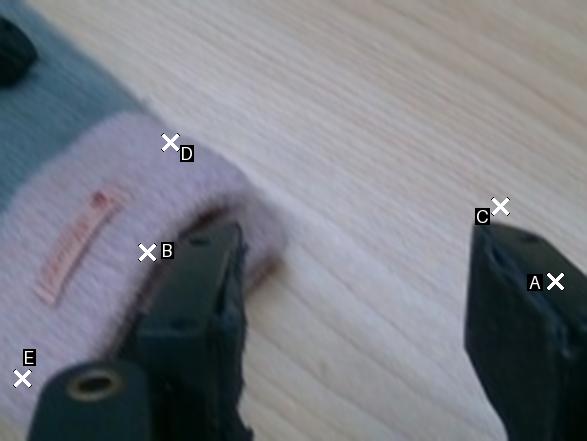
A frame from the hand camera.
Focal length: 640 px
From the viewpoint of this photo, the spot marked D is 17.0cm away.
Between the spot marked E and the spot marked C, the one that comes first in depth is the spot marked E.
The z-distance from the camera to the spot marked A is 8.0cm.
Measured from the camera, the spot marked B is 14.7cm away.
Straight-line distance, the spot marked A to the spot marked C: 12.4cm.
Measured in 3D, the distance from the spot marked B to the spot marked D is 3.7cm.
